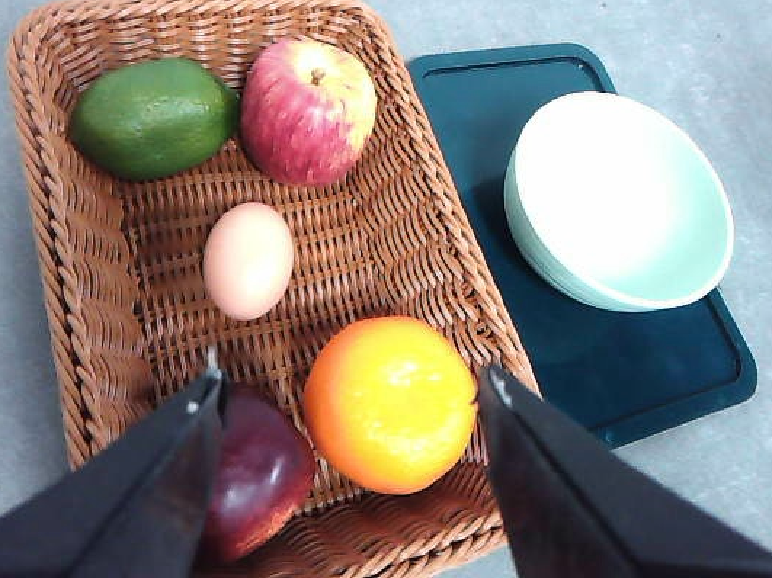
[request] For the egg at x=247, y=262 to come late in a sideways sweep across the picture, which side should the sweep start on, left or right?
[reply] right
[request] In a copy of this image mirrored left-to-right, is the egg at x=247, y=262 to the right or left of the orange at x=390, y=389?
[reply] right
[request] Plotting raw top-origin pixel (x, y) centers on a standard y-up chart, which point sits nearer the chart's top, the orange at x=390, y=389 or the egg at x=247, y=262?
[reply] the orange
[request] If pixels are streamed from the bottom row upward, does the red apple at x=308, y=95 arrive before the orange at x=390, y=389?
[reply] no
